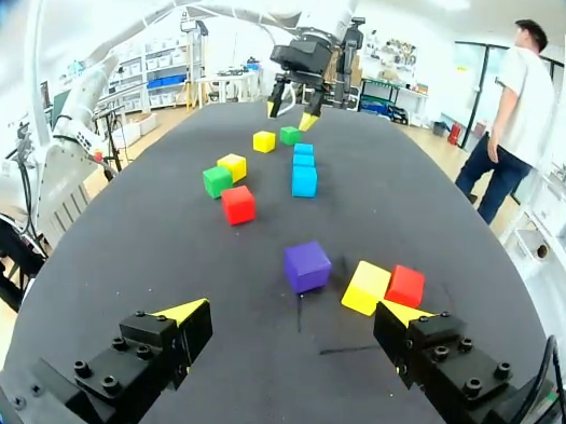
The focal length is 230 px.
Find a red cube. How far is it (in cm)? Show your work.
Position in the image: (237, 199)
Edges: (235, 188), (243, 223)
Size in pixels = sqrt((243 - 235)^2 + (223 - 188)^2) = 36 px
Real size ≈ 4.0 cm
Distance = focal length * real size / size in pixels = 230 * 4.0 / 36 = 25.6 cm
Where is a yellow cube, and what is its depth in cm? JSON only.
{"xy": [370, 282], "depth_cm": 17.1}
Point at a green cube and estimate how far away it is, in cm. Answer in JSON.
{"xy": [216, 177], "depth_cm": 26.9}
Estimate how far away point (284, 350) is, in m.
0.152
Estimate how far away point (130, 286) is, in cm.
17.0
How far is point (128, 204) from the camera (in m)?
0.259
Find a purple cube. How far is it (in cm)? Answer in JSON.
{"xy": [307, 263], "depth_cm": 18.0}
